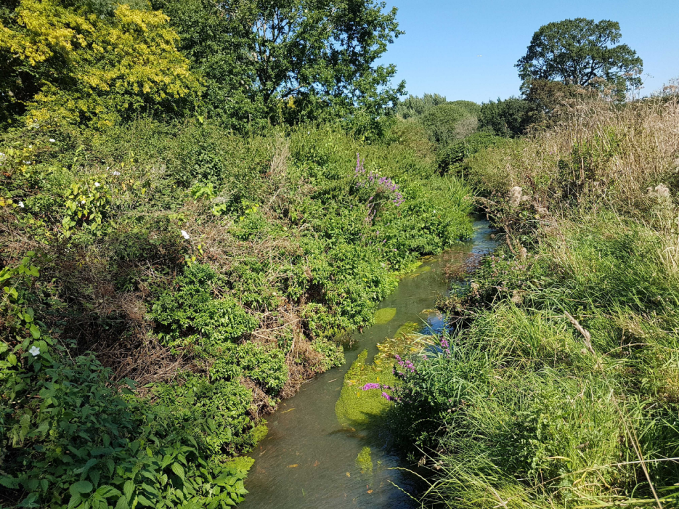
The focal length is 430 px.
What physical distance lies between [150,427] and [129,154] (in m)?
5.61

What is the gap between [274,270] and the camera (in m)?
6.24

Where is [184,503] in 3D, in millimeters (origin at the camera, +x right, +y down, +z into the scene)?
(-1264, 2024, 3469)

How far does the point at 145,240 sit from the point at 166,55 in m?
11.5

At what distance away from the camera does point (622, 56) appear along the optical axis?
39.2 m

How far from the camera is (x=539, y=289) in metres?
5.13

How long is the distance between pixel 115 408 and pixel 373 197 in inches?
330

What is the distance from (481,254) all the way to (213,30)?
14067 mm

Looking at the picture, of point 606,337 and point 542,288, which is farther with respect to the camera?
point 542,288

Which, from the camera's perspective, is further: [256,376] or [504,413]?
[256,376]

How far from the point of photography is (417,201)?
40.7 ft

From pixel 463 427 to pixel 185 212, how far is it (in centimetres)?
448

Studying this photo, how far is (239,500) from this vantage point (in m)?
4.06

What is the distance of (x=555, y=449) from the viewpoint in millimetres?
2611

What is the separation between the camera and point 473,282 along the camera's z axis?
6.41m

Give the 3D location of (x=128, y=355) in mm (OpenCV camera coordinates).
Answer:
(-2338, 1123, 4738)

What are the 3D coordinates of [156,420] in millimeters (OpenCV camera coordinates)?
(-1616, 1464, 3760)

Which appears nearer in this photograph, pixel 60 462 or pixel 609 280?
pixel 60 462

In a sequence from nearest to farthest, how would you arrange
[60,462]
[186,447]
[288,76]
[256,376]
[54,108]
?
[60,462] → [186,447] → [256,376] → [54,108] → [288,76]

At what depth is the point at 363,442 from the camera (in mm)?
4801

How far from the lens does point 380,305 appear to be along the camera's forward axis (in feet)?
28.9

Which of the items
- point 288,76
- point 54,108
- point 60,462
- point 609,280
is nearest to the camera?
point 60,462

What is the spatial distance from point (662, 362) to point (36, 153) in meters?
8.60
